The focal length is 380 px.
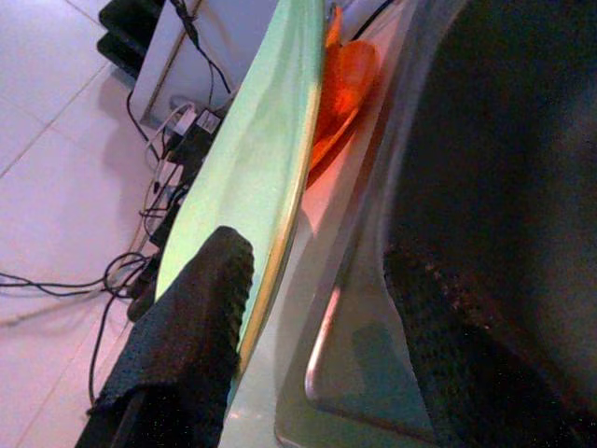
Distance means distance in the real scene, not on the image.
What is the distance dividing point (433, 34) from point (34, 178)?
0.74m

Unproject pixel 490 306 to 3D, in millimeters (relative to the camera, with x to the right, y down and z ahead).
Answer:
(36, 16, 69)

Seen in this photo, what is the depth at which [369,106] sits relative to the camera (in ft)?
1.10

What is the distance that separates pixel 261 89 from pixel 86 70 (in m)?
0.77

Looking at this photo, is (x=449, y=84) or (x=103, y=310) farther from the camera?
(x=103, y=310)

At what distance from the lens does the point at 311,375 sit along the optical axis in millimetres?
195

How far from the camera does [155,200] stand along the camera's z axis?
748mm

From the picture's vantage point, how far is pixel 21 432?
0.60 metres

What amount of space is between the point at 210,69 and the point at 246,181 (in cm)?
50.7

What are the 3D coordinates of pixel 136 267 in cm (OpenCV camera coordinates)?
(-32.6, 9.6, 75.2)

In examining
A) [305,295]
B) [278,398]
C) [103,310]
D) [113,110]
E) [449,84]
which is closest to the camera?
[278,398]

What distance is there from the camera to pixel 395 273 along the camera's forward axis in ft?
0.30

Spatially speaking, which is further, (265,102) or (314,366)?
(265,102)

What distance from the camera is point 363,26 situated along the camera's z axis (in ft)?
1.52

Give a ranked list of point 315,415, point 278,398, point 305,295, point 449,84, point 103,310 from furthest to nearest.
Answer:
1. point 103,310
2. point 449,84
3. point 305,295
4. point 278,398
5. point 315,415

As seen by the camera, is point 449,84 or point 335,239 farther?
point 449,84

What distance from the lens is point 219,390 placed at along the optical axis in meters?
0.07

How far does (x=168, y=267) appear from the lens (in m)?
0.26

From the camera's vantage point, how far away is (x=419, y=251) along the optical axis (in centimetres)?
8.8

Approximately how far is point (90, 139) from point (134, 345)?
85.0 cm

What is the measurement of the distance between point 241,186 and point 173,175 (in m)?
0.52

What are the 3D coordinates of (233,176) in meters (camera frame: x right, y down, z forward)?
(-0.041, -0.028, 0.239)

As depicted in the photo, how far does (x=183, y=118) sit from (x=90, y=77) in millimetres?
314
